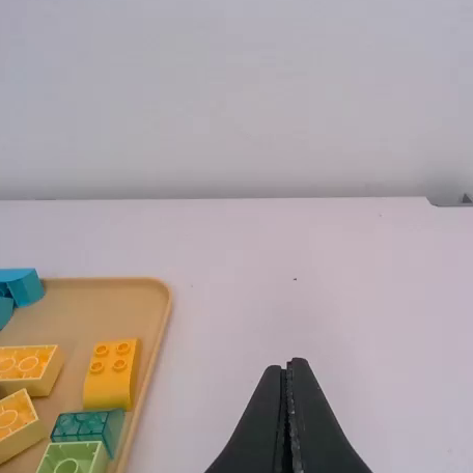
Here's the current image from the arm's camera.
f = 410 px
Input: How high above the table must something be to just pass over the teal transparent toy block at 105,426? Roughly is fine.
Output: Its top is 3 cm up.
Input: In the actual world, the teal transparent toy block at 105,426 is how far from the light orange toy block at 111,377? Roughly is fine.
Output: I'd say 4 cm.
